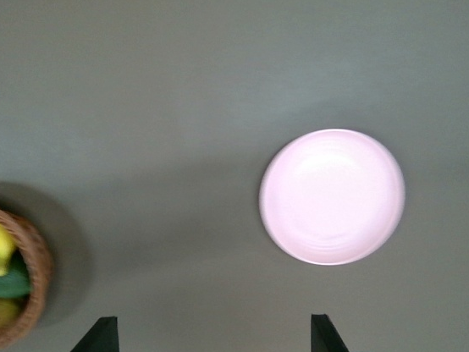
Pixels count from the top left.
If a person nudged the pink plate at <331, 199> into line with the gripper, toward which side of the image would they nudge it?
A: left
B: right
A

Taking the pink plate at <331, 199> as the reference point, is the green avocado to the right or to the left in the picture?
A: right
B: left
B

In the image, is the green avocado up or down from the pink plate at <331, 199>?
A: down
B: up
A

